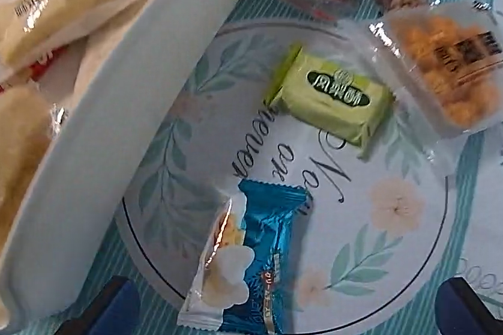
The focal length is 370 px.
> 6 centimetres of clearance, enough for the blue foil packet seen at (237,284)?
Yes.
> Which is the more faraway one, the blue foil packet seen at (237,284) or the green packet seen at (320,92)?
The green packet.
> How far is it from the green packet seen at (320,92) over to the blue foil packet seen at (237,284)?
Roughly 11.3 centimetres.
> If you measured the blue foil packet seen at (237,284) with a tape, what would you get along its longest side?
Roughly 7.6 centimetres.
